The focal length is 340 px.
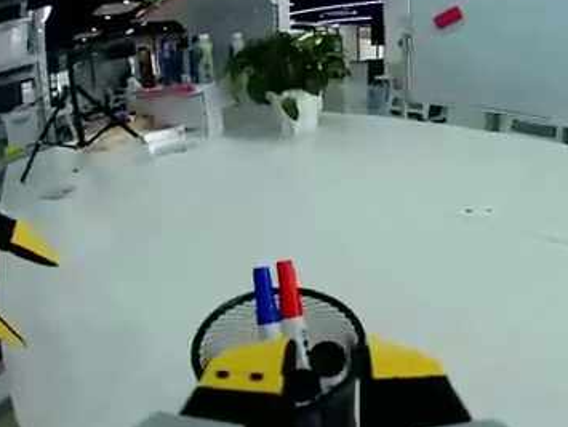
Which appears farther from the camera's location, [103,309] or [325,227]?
[325,227]

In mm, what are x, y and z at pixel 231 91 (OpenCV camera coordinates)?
(-180, -391, 1042)

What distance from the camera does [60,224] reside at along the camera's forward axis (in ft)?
1.765

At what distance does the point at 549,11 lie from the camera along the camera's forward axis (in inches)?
28.20

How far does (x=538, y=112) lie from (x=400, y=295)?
1.071 meters

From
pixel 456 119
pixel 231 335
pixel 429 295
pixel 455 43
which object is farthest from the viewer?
pixel 456 119

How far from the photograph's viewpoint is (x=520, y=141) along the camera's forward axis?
748 mm

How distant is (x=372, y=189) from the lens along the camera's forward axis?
0.558 m

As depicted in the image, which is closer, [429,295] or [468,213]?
[429,295]

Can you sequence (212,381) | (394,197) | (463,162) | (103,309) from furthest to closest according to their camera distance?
(463,162) → (394,197) → (103,309) → (212,381)

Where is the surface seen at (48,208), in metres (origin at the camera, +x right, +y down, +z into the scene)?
(-0.524, 0.005, 0.613)

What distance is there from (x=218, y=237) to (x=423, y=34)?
1.150 meters

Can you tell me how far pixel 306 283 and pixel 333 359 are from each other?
24.5cm

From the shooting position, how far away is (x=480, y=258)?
13.55 inches

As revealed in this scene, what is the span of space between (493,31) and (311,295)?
1.227 m

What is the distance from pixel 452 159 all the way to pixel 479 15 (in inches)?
28.51

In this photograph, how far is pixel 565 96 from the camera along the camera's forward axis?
2.644 feet

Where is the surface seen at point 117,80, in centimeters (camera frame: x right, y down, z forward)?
(-377.5, -277.4, 637.4)

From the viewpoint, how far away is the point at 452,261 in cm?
35.0

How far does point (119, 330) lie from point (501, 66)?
1307mm

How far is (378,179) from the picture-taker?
596 mm

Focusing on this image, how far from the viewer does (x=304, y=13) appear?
196.51 inches

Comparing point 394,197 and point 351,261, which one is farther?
point 394,197
